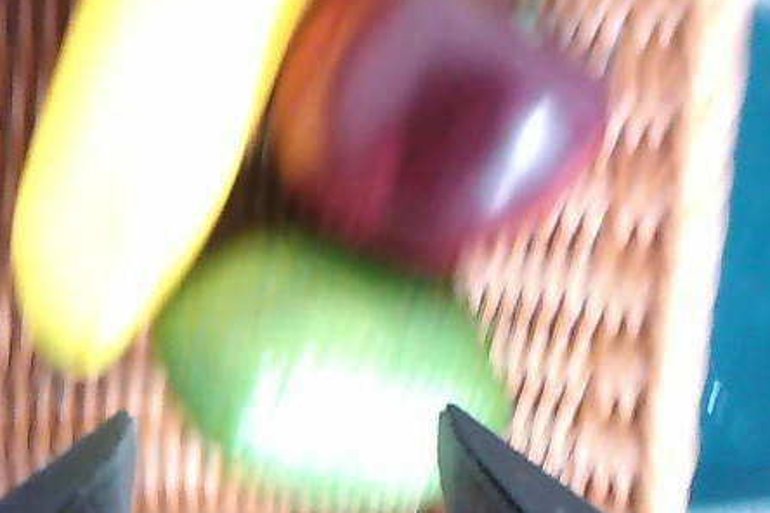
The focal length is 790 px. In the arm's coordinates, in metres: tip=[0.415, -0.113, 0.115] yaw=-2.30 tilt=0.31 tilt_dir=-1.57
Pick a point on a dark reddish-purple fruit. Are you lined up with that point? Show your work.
Dark reddish-purple fruit: pixel (450, 111)
Spot straight below the gripper: (250, 361)
Offset right in the picture ≈ 0.034 m
Offset up in the picture ≈ 0.049 m
Picture right, in the arm's axes = (cos(yaw), sin(yaw)) = (cos(-2.30), sin(-2.30)) = (-0.666, -0.746)
Picture up, in the arm's axes = (-sin(yaw), cos(yaw)) = (0.746, -0.666)
Move = offset right * picture right + offset up * picture up = 0.034 * (-0.666, -0.746) + 0.049 * (0.746, -0.666) = (0.014, -0.058) m
Target = tip + move = (0.415, -0.113) + (0.014, -0.058) = (0.429, -0.171) m
Length of the move = sqrt(0.014^2 + (-0.058)^2) = 0.060 m
Lined up (within 0.02 m)? 0.060 >= 0.02, so no
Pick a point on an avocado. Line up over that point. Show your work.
Avocado: pixel (330, 373)
Spot straight below the gripper: (250, 361)
Offset right in the picture ≈ 0.016 m
Offset up in the picture ≈ -0.003 m
Picture right, in the arm's axes = (cos(yaw), sin(yaw)) = (cos(-2.30), sin(-2.30)) = (-0.666, -0.746)
Picture up, in the arm's axes = (-sin(yaw), cos(yaw)) = (0.746, -0.666)
Move = offset right * picture right + offset up * picture up = 0.016 * (-0.666, -0.746) + (-0.003) * (0.746, -0.666) = (-0.013, -0.010) m
Target = tip + move = (0.415, -0.113) + (-0.013, -0.010) = (0.402, -0.123) m
Length of the move = sqrt((-0.013)^2 + (-0.010)^2) = 0.016 m
Lined up to begin with (within 0.02 m)? 0.016 < 0.02, so yes
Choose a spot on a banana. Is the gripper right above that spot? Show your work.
Banana: pixel (170, 51)
Spot straight below the gripper: (250, 361)
Offset right in the picture ≈ -0.014 m
Offset up in the picture ≈ 0.061 m
Picture right, in the arm's axes = (cos(yaw), sin(yaw)) = (cos(-2.30), sin(-2.30)) = (-0.666, -0.746)
Picture up, in the arm's axes = (-sin(yaw), cos(yaw)) = (0.746, -0.666)
Move = offset right * picture right + offset up * picture up = -0.014 * (-0.666, -0.746) + 0.061 * (0.746, -0.666) = (0.055, -0.030) m
Target = tip + move = (0.415, -0.113) + (0.055, -0.030) = (0.470, -0.143) m
Length of the move = sqrt(0.055^2 + (-0.030)^2) = 0.063 m
Lined up (within 0.02 m)? 0.063 >= 0.02, so no
